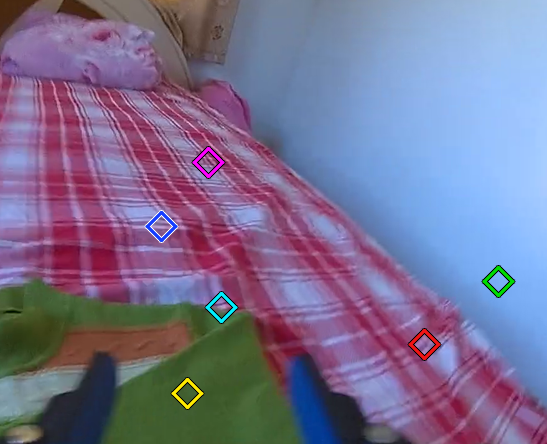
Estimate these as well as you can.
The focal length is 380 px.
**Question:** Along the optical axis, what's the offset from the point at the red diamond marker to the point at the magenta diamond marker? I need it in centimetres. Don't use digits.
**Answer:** Twenty-eight centimetres

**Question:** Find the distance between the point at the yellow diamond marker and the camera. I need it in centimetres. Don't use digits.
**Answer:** Twenty-six centimetres

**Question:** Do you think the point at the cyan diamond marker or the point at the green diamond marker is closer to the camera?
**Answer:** The point at the cyan diamond marker

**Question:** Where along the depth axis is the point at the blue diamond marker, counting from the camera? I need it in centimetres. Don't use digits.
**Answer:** Forty-six centimetres

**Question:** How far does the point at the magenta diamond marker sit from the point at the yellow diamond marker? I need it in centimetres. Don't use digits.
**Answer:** Fifty-four centimetres

